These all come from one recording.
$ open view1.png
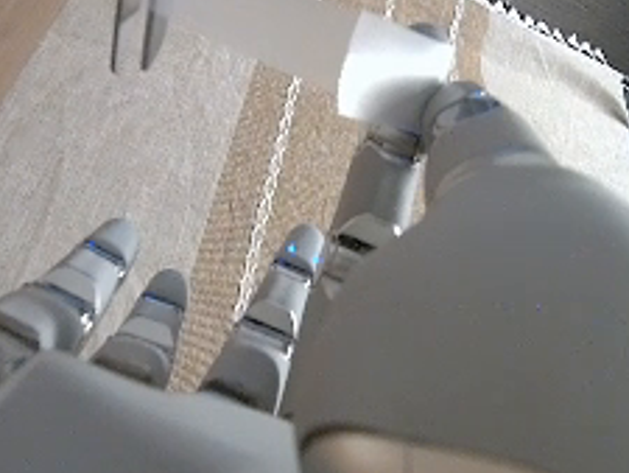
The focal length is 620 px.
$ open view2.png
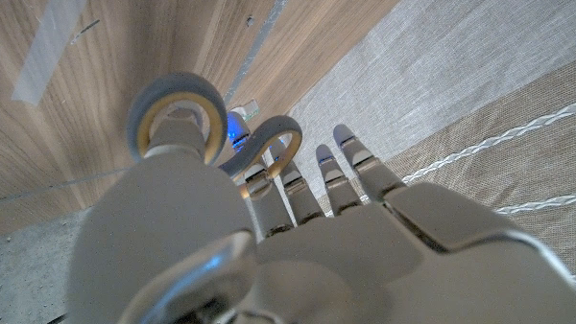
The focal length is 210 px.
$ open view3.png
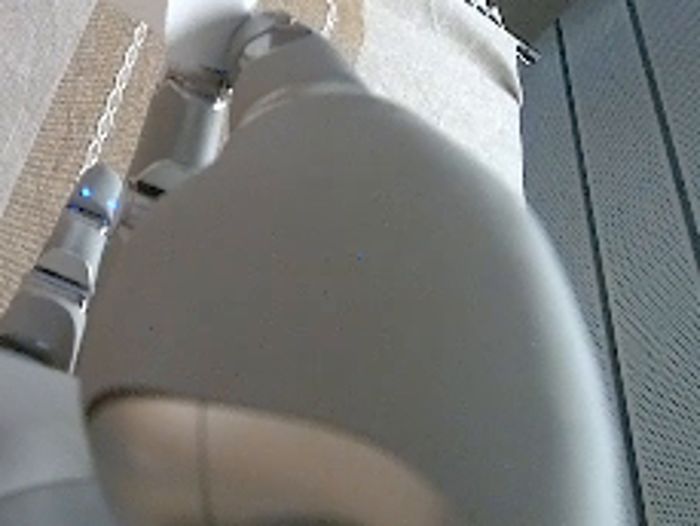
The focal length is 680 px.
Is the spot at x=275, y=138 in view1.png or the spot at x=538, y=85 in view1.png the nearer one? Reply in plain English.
The spot at x=275, y=138 in view1.png is in front.
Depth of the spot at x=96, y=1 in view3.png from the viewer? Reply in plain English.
25.8in.
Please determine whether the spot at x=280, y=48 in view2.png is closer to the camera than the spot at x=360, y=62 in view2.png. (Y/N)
Y.
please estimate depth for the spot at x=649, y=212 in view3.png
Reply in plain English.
It's 74.9in away.
